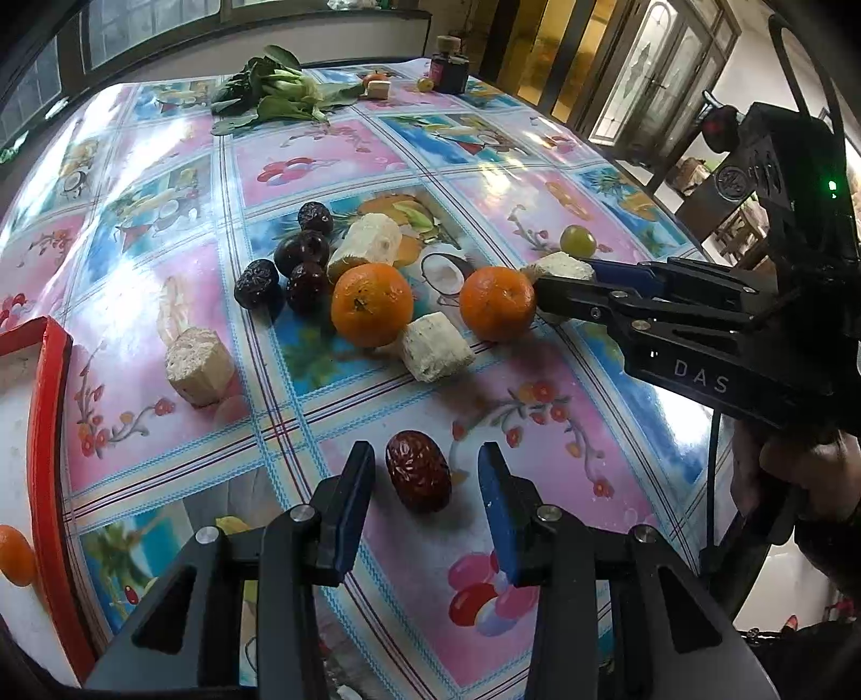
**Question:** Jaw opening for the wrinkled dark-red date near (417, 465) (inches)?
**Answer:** 0.8 in

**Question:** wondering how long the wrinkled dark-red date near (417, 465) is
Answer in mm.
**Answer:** 32 mm

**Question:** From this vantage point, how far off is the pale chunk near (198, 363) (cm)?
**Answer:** 11.0 cm

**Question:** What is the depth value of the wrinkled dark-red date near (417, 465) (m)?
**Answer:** 0.113 m

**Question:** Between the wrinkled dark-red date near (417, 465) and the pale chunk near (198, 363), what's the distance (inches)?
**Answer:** 3.7 in

